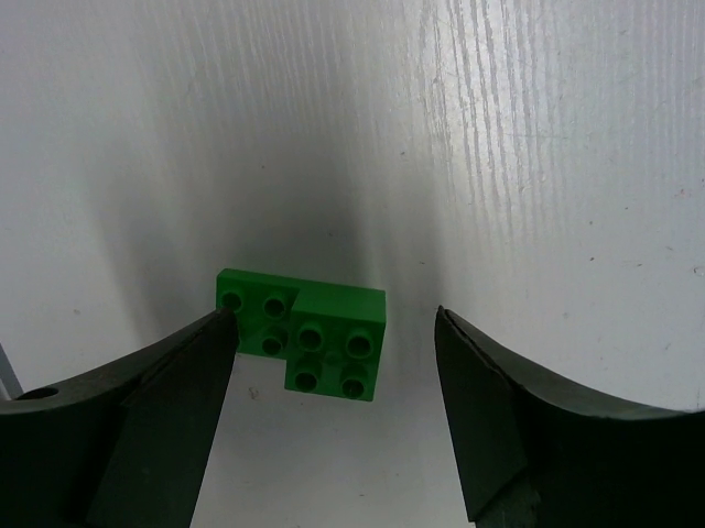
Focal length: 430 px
Input: how far left or right do the fingers have to go to be in line with the square green brick
Output: left 0.3 cm
